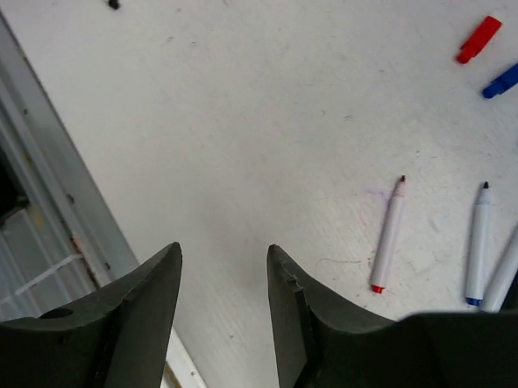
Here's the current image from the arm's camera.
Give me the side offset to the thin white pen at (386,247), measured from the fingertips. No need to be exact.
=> 116 mm right.
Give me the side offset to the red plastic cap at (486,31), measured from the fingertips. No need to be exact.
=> 186 mm right.
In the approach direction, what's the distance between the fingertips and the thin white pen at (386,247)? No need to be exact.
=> Around 61 mm forward.
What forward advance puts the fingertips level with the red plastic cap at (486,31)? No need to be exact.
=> It's 180 mm.
